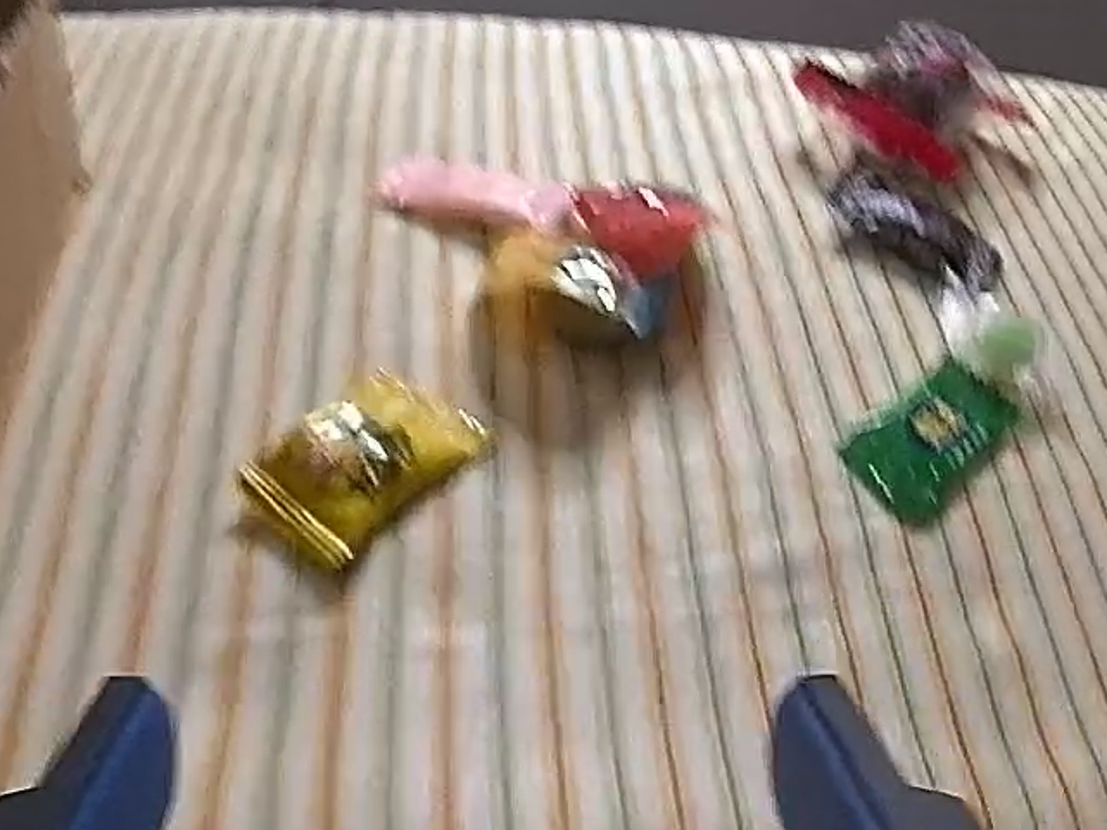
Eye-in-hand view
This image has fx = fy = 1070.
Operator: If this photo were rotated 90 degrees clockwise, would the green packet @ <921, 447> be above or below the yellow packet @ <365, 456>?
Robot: below
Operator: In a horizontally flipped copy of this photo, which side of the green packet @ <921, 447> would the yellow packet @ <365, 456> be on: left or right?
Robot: right
